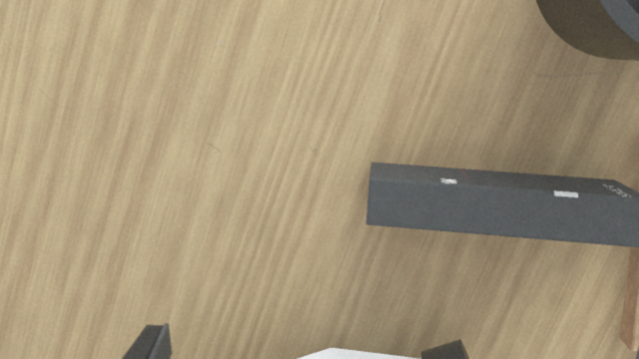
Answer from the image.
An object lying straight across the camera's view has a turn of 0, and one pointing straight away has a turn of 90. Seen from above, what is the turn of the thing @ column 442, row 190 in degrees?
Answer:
3
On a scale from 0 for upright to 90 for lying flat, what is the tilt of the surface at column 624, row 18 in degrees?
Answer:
90
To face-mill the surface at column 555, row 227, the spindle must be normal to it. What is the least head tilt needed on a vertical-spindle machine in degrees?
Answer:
0
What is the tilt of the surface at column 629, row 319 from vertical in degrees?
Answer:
0
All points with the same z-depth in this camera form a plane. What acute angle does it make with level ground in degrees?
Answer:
13
